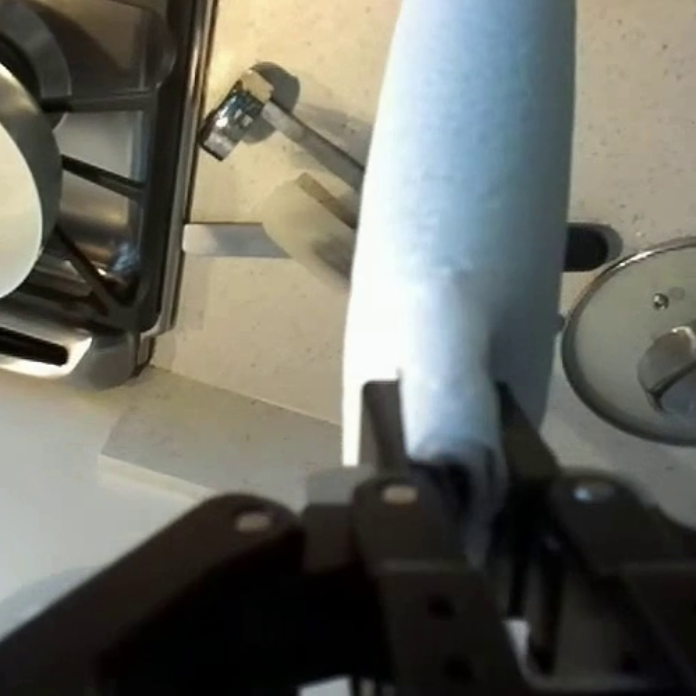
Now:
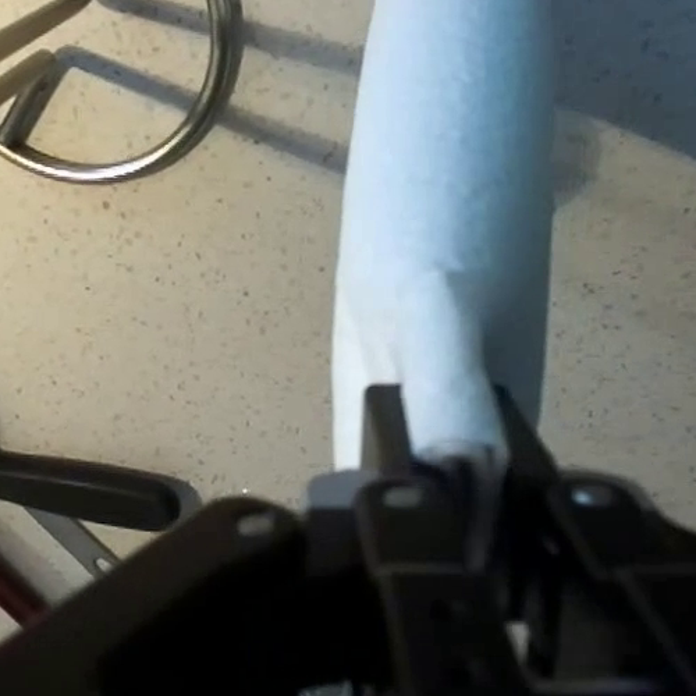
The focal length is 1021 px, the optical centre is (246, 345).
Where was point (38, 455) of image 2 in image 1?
hidden
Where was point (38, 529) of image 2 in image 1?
hidden
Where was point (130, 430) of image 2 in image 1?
hidden
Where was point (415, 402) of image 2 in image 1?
moved
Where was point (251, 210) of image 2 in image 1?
out of view
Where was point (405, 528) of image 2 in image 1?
on the gripper
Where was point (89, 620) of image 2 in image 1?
on the gripper
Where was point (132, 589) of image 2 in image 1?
on the gripper
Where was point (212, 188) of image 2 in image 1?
out of view
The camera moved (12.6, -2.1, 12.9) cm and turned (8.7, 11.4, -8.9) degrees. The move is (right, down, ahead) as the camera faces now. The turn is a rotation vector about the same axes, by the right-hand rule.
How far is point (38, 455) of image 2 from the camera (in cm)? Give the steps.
Same point in image 1: hidden, so can't triangulate
Estimated depth ≈ 54.4 cm
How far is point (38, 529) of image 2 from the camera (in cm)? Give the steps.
Same point in image 1: hidden, so can't triangulate
Estimated depth ≈ 56.8 cm
